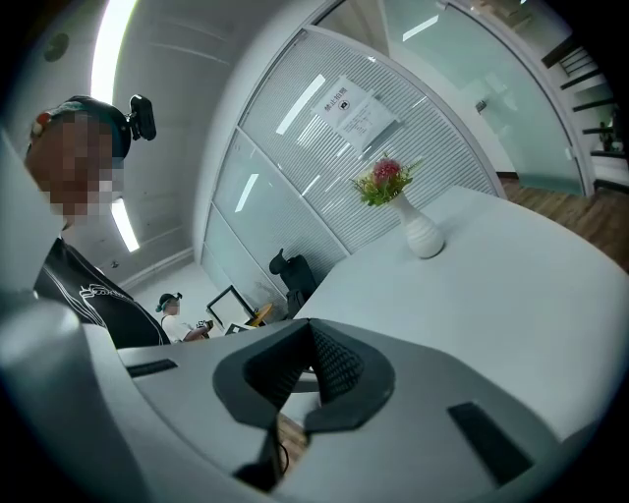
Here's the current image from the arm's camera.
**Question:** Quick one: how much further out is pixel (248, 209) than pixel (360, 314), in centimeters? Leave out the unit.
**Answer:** 113

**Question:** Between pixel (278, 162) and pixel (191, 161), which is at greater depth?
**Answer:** pixel (191, 161)

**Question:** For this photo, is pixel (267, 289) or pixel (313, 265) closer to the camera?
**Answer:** pixel (313, 265)

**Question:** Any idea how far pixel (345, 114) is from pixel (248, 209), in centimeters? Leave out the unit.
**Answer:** 130

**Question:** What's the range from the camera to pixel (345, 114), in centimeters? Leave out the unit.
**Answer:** 75

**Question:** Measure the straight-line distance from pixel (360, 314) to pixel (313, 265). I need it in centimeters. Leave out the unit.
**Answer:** 101

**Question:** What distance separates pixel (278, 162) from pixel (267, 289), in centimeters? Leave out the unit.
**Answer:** 159

